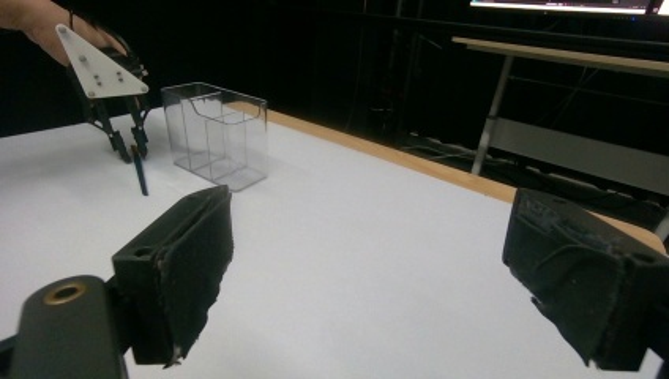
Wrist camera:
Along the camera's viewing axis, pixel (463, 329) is 26.3 cm out.
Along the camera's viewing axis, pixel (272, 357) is 23.2 cm out.
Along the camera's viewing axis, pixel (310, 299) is 28.0 cm out.
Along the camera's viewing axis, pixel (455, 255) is 34.0 cm out.
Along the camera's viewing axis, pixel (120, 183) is 41.3 cm out.
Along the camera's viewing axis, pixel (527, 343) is 25.5 cm out.
